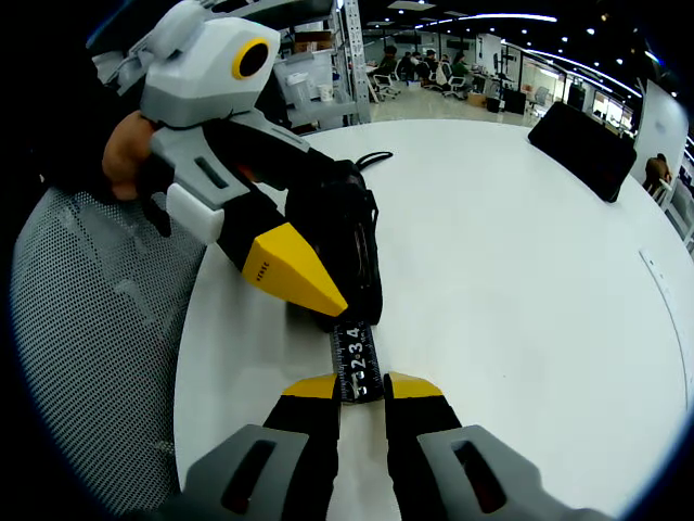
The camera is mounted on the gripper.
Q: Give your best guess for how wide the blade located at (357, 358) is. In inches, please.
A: The blade located at (357, 358): about 1 inch.
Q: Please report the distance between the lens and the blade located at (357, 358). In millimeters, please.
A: 118 millimeters or so.
